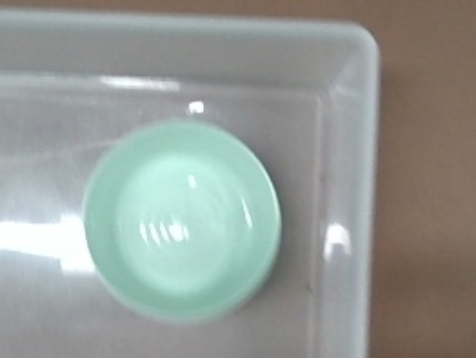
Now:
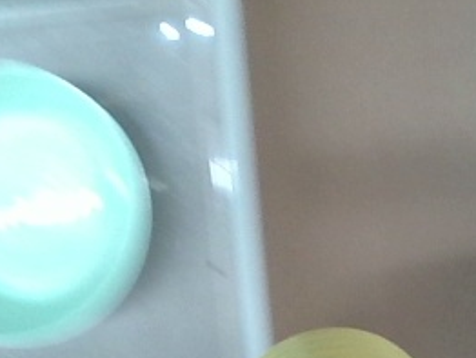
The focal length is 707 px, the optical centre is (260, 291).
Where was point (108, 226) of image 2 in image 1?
[237, 246]
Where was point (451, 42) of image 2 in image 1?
out of view
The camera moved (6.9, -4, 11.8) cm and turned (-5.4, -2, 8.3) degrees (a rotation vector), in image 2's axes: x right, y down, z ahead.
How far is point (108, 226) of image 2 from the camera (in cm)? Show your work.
Match in image 1: (237, 246)
Lens distortion: small
Corrected for the turn = (237, 246) rotated by (5.4, 2, -8.3) degrees = (250, 181)
Parallax in x = 250 - 108 = 142 px
Pixels from centre = 250 - 260 = -10 px
Depth = (focal length * move right - pixels from centre * move ahead) / parallax = (707 * 6.9 - (-10) * 11.8) / 142 = (4878.3 - (-118)) / 142 = 4996.3 / 142 = 35.2 cm
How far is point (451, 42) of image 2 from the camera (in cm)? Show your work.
Match in image 1: out of view, so can't triangulate
Depth ~ 33.8 cm
